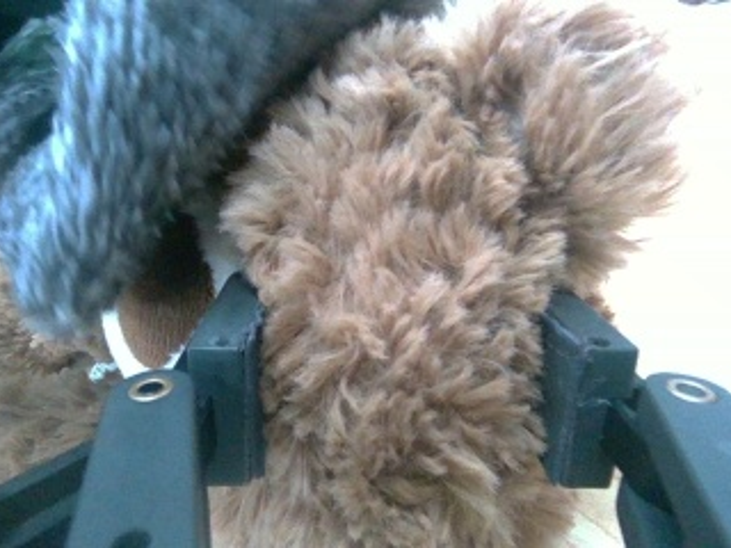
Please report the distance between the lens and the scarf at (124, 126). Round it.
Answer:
~10 centimetres
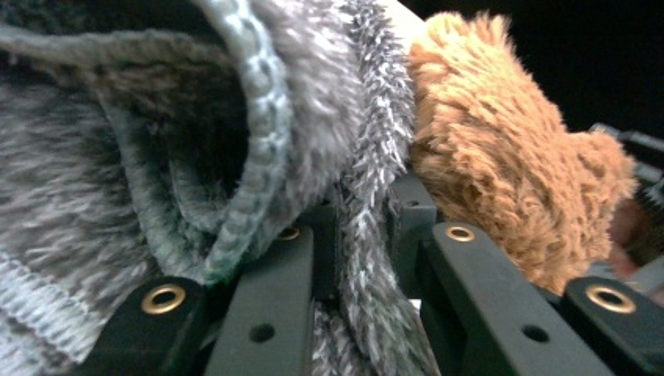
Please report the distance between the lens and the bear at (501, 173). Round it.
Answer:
~9 centimetres
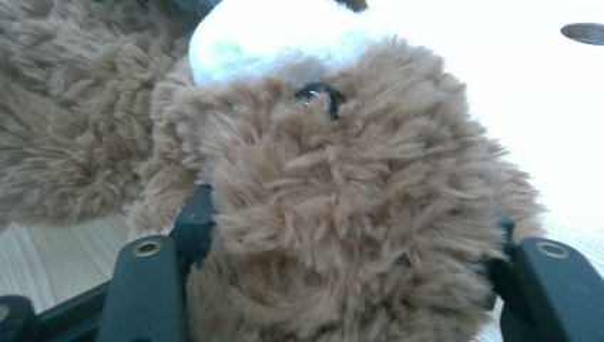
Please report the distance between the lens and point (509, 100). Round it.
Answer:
~23 centimetres
